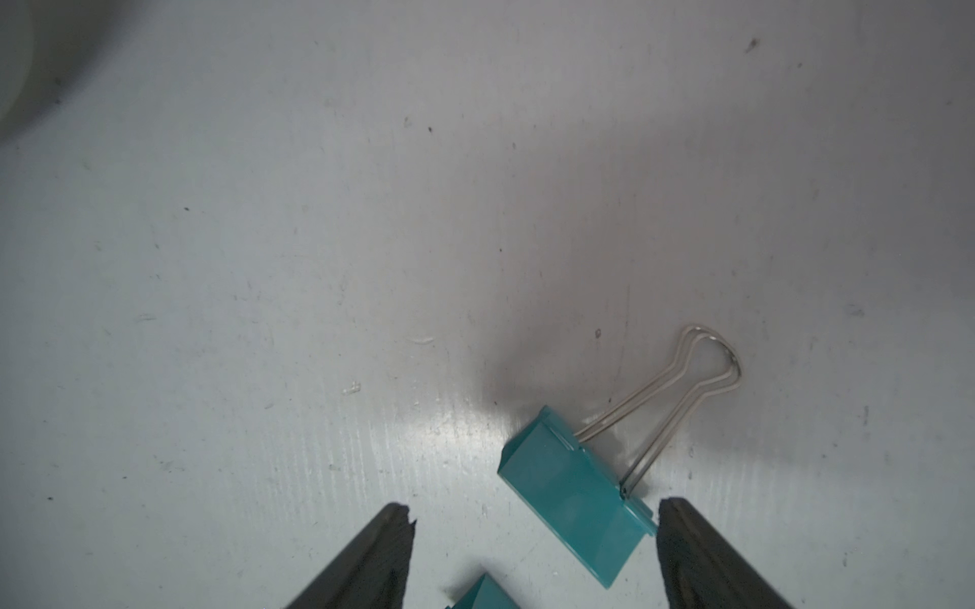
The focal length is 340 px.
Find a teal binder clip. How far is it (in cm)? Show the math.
Location: (556, 474)
Edges: (548, 525), (729, 344)
Size in the image = sqrt((729 - 548)^2 + (525 - 344)^2) = 256 px
Real size: about 7.7 cm
Depth = focal length * real size / size in the image = 340 * 7.7 / 256 = 10.2 cm
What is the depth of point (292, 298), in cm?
12.6
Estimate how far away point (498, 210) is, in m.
0.11
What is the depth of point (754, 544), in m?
0.11
